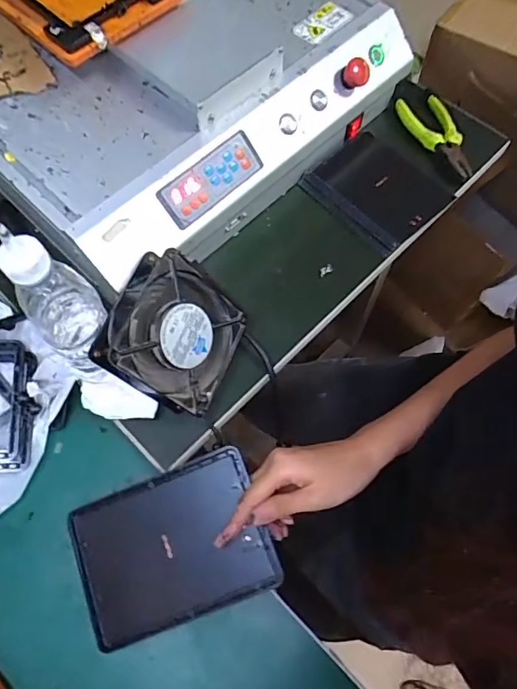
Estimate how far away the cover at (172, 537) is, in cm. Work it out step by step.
Edge pixels: (87, 604), (269, 532)
Physical size ~ 16.7 cm
Size in pixels = sqrt((269 - 87)**2 + (604 - 532)**2) = 196 px
Focal length ~ 480 px
Depth = focal length * physical size / size in pixels = 480 * 16.7 / 196 = 40.9 cm
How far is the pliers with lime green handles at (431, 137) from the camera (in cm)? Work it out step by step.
Edge pixels: (398, 98), (465, 181)
Physical size ~ 13.6 cm
Size in pixels = sqrt((465 - 398)**2 + (181 - 98)**2) = 107 px
Depth = focal length * physical size / size in pixels = 480 * 13.6 / 107 = 61.0 cm
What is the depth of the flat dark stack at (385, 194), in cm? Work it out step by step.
Edge pixels: (330, 156), (423, 227)
Physical size ~ 14.2 cm
Size in pixels = sqrt((423 - 330)**2 + (227 - 156)**2) = 117 px
Depth = focal length * physical size / size in pixels = 480 * 14.2 / 117 = 58.3 cm
